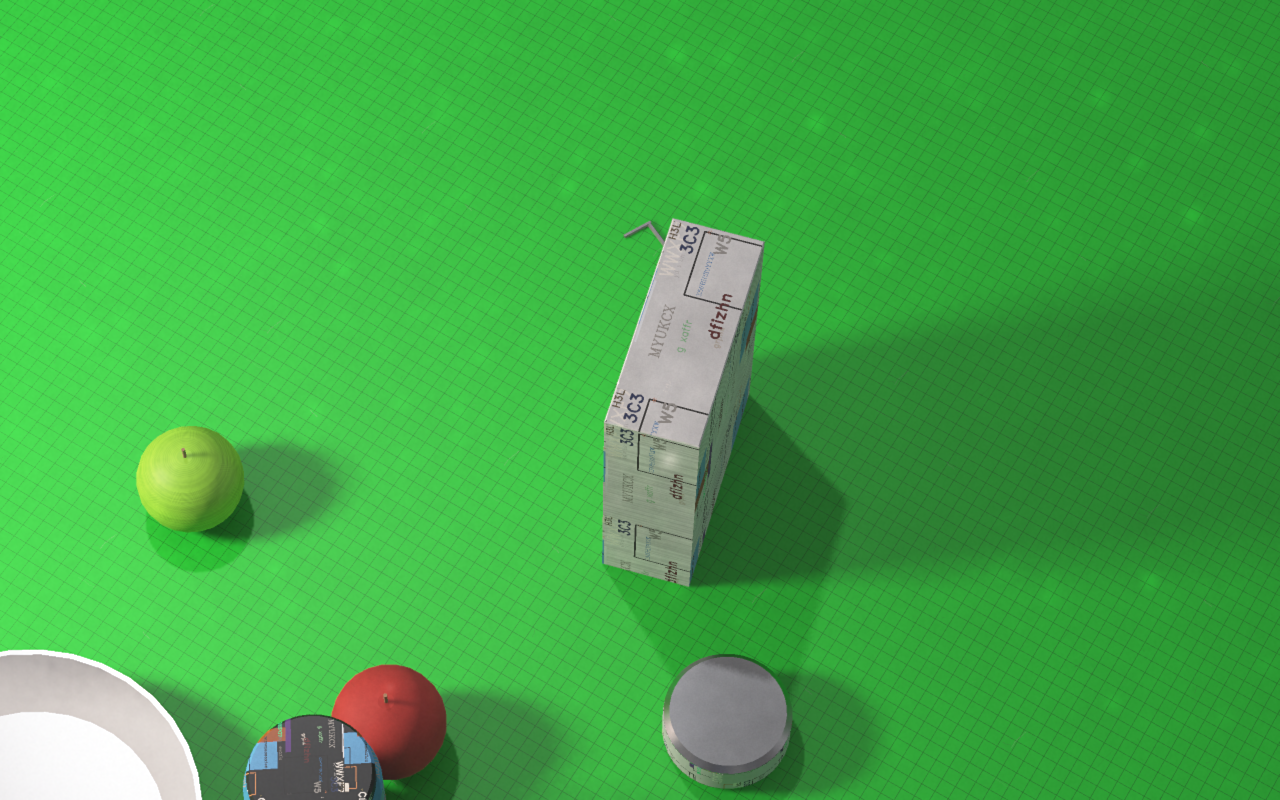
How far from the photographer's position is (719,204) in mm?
2215

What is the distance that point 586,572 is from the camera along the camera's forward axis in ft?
6.797

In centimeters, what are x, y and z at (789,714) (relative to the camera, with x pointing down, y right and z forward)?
(20.6, 9.8, 198.9)

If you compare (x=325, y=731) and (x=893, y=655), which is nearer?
(x=325, y=731)

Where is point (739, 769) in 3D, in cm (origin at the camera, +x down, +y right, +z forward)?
(24.0, 6.5, 197.0)

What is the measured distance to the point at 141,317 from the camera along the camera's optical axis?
2161 millimetres

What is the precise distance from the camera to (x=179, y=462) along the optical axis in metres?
2.032

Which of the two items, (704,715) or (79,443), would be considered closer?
(704,715)

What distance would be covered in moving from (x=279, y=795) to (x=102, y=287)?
1.575ft

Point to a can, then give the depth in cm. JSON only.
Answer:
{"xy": [727, 721], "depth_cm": 198.4}

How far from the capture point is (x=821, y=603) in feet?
6.771

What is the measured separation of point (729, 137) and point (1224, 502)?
0.452 m

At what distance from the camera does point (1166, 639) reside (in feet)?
6.743

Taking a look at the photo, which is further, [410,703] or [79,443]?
[79,443]

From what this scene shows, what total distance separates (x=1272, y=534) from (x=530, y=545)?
512 millimetres

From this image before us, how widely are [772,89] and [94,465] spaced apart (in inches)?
22.59

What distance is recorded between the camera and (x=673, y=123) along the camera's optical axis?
2248mm

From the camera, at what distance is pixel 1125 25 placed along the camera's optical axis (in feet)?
7.535
